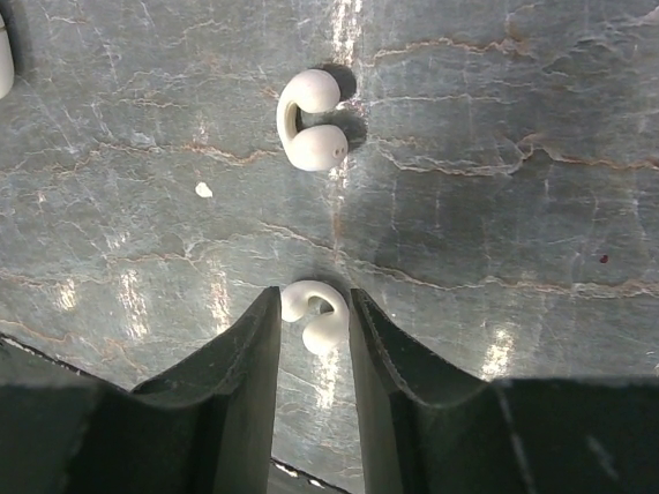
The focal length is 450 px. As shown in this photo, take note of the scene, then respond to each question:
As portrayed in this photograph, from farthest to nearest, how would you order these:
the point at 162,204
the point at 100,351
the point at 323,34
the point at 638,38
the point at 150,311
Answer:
the point at 100,351
the point at 150,311
the point at 162,204
the point at 323,34
the point at 638,38

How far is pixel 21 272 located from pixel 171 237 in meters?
0.128

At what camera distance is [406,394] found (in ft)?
0.219

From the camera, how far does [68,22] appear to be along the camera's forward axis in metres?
0.152

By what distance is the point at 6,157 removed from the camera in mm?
204

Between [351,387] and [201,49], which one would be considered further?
[351,387]

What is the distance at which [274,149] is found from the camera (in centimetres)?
14.6

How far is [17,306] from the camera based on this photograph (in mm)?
272

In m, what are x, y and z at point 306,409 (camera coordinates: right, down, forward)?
(-0.011, 0.074, 0.207)

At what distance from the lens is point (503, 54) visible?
107 millimetres

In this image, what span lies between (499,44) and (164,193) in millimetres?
128

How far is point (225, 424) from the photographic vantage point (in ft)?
0.192

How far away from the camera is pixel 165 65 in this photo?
0.146 metres

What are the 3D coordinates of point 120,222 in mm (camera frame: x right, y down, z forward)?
(-91, -11, 194)

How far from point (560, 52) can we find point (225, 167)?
106mm

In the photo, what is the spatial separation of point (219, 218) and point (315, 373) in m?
0.077

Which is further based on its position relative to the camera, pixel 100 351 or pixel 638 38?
pixel 100 351

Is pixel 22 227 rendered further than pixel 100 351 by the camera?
No

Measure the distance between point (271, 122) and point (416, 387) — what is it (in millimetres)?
97

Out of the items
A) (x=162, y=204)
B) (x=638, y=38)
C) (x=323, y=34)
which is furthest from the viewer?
(x=162, y=204)

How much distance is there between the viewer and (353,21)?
0.117 m

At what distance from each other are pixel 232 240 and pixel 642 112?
0.435 ft

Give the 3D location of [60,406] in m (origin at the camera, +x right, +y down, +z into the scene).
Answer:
(-0.020, 0.012, 0.033)
